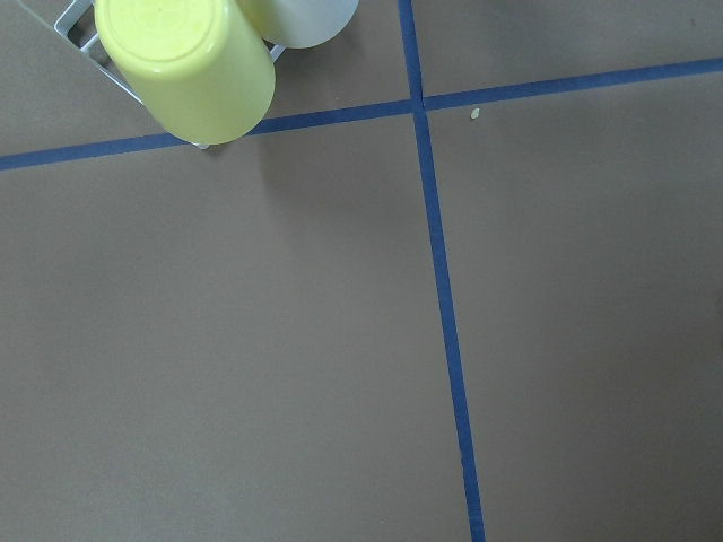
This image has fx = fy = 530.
distance from camera to the spot at pixel <156, 317>?
A) 642 millimeters
B) 378 millimeters

B) 378 millimeters

What depth does the camera see the spot at pixel <271, 505> at?
A) 380 millimeters
B) 1342 millimeters
C) 714 millimeters
D) 2522 millimeters

A) 380 millimeters

I'd like to know which is nearer the camera: the spot at pixel <246, 19> or the spot at pixel <157, 376>.
A) the spot at pixel <157, 376>
B) the spot at pixel <246, 19>

B) the spot at pixel <246, 19>

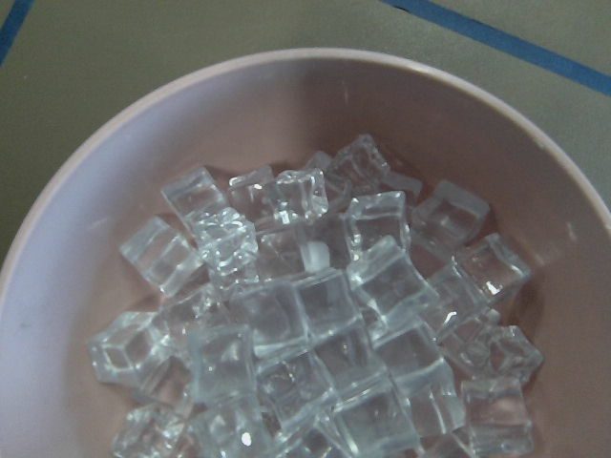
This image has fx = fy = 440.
distance from camera to the spot at pixel <324, 213>?
A) 93 millimeters
B) 179 millimeters

B) 179 millimeters

What depth does the camera see the spot at pixel <506, 425> at?
A) 85 millimeters
B) 165 millimeters

B) 165 millimeters

I'd like to know which is nearer the camera: the spot at pixel <10, 161> or the spot at pixel <497, 290>.
A) the spot at pixel <497, 290>
B) the spot at pixel <10, 161>

A) the spot at pixel <497, 290>

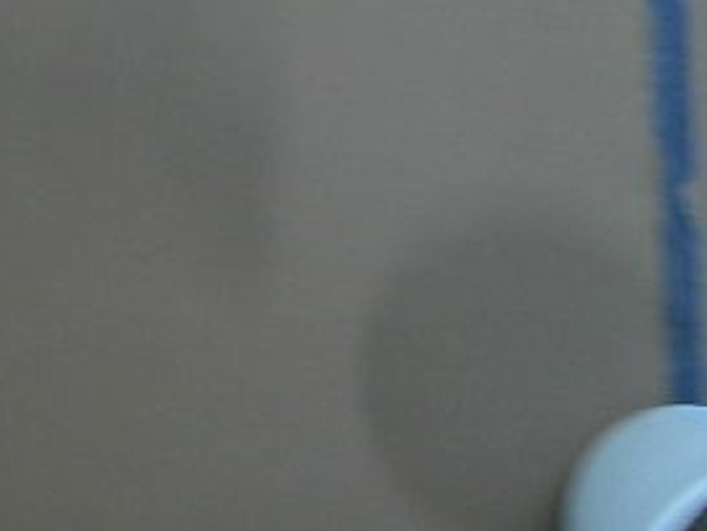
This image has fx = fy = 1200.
distance from camera to the spot at pixel <596, 397>?
A) 204 millimeters
B) 293 millimeters
C) 142 millimeters
D) 99 millimeters

B) 293 millimeters

What depth does the camera see the spot at pixel <441, 387> at?
A) 1379 millimeters
B) 291 millimeters
C) 634 millimeters

B) 291 millimeters

